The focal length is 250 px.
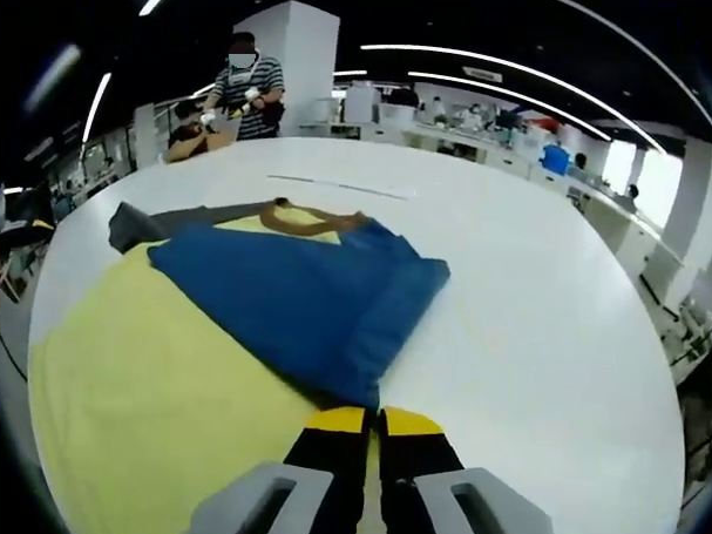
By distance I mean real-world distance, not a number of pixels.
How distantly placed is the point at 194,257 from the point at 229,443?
6.90 inches

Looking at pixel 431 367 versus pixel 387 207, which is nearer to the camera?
pixel 431 367

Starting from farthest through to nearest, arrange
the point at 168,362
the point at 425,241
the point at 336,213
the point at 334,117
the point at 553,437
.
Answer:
1. the point at 334,117
2. the point at 336,213
3. the point at 425,241
4. the point at 168,362
5. the point at 553,437

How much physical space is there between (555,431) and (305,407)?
0.478 ft

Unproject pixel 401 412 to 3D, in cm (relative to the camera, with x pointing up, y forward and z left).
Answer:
(-5.9, 8.8, -1.8)

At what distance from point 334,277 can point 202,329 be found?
0.343ft

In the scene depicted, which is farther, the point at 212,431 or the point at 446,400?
the point at 446,400

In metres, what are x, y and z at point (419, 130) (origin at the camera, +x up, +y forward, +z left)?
(1.319, 2.075, -0.580)

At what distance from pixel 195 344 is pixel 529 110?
21.660ft

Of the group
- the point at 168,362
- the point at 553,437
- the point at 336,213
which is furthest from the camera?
the point at 336,213

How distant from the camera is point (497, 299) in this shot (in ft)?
0.596

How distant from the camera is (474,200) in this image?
1.282ft

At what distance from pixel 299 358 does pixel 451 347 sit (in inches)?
3.67

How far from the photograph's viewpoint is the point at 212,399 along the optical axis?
10.5 cm

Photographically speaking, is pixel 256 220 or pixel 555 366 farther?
pixel 256 220

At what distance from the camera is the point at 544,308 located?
0.565ft

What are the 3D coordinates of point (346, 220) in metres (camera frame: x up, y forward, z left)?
(0.053, 0.277, 0.011)

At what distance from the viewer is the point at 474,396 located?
0.113 metres

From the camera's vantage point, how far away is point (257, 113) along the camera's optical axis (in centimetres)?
127.5

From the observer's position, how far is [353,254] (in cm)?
21.3

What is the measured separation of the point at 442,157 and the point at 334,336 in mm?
775

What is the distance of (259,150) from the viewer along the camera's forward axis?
756 mm

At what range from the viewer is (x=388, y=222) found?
28.9cm
